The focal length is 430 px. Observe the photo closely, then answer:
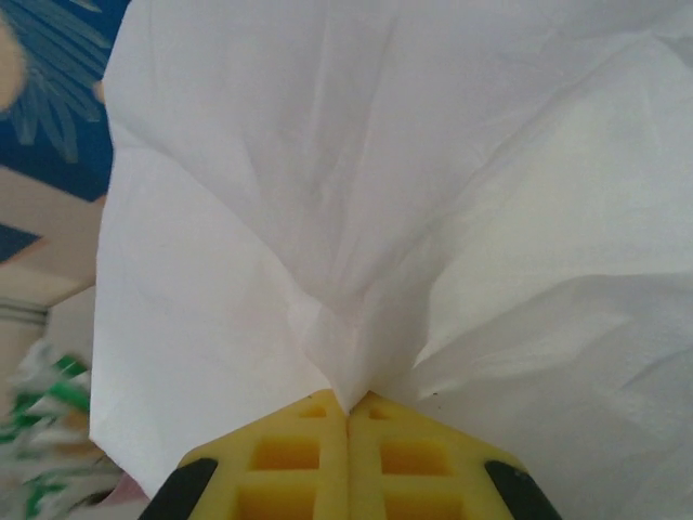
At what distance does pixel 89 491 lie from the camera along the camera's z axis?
31.7 cm

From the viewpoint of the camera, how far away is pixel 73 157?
49.8cm

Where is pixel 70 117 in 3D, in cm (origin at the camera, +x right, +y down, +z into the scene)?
(-29.0, -15.1, 44.7)

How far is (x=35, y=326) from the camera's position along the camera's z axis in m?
0.84

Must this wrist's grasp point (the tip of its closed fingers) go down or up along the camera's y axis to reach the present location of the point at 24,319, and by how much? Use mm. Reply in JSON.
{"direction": "down", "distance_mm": 81}

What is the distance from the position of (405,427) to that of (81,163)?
564mm

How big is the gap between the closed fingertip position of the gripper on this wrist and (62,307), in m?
0.88

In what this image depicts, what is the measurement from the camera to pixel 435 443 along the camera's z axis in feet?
0.23

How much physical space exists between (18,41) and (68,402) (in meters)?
0.31

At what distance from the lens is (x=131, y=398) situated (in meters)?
0.13

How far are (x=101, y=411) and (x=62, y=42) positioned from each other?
1.246ft

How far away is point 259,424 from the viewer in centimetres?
7.4

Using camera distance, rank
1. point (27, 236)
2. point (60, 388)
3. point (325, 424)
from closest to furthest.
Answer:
1. point (325, 424)
2. point (60, 388)
3. point (27, 236)

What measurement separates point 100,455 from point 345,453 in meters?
0.34

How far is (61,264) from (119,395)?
0.70 metres

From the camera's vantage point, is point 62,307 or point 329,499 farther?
point 62,307

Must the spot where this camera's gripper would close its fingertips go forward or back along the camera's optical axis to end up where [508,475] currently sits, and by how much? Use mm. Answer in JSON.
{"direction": "back", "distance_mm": 34}

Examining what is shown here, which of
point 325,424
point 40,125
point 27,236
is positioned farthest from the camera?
point 27,236

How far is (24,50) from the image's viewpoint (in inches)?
14.80

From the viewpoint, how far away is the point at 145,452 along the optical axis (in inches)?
5.12

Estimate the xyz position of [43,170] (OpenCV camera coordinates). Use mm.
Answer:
(-364, -108, 511)

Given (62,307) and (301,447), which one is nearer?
(301,447)

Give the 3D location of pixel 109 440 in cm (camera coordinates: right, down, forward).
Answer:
(-7.6, 5.9, 13.7)

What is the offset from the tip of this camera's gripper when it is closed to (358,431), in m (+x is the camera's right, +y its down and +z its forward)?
(0.001, -0.004, -0.022)

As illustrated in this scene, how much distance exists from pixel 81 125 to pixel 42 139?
0.05 m

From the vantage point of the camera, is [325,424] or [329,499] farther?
[325,424]

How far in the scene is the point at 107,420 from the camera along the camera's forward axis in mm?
137
